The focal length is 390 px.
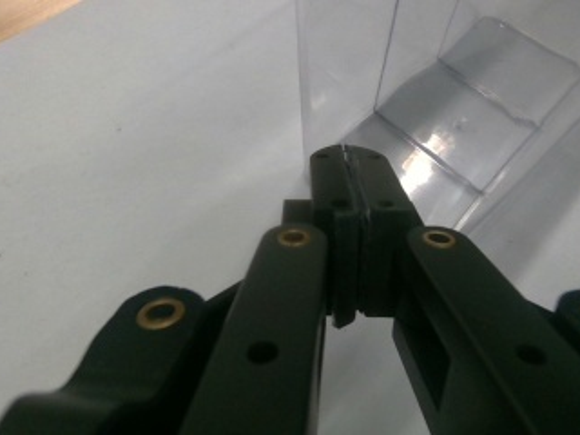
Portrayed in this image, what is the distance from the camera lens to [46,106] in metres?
0.170

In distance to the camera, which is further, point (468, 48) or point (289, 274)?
point (468, 48)

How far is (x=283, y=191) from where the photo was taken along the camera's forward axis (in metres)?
0.146

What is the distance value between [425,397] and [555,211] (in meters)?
0.099

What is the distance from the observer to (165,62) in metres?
0.178

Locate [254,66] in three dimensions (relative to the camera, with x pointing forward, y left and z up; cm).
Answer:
(17.4, 1.5, 6.6)

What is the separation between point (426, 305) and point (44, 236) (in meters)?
0.133

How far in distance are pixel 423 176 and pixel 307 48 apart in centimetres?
8.2

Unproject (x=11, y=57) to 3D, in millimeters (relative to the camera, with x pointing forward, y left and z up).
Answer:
(184, 124, 72)

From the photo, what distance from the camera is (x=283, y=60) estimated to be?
175 mm

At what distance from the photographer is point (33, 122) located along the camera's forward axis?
166 millimetres

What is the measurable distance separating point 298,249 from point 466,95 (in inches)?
4.70

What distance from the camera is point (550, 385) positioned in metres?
0.047

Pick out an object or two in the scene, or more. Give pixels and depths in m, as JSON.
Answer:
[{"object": "box", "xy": [479, 100], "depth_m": 0.155}]

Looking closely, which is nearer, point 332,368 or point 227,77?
point 332,368

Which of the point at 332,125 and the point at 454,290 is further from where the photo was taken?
the point at 332,125

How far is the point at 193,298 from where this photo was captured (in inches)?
2.72

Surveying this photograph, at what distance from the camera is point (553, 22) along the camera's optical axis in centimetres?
17.1
